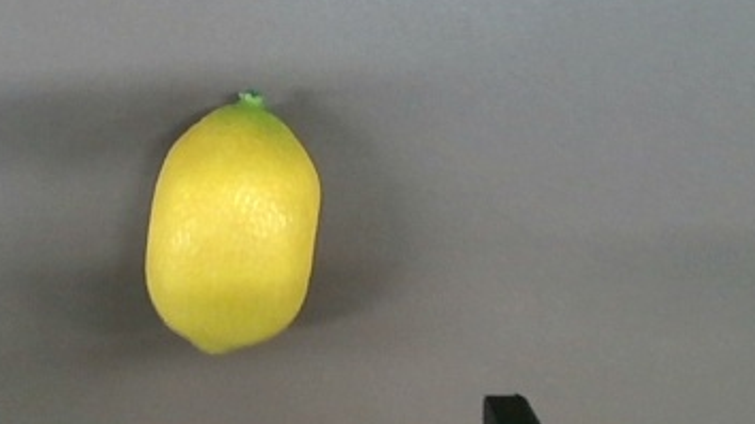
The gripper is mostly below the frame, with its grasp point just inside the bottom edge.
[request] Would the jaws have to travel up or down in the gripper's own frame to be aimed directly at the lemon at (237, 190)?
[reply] Up
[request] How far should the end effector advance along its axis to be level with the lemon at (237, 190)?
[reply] 0.107 meters
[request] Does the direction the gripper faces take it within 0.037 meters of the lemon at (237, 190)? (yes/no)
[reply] Yes
